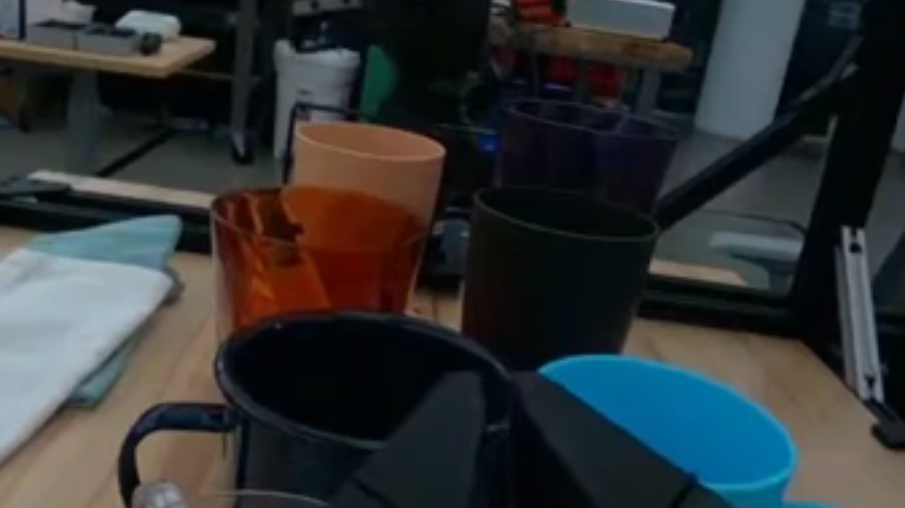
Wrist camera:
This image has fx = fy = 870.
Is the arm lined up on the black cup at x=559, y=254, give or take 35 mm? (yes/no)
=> no
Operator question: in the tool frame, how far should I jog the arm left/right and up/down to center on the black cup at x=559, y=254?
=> right by 38 mm; down by 50 mm
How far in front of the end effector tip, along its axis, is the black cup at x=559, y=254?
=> 214 mm
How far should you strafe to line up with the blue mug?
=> right by 78 mm
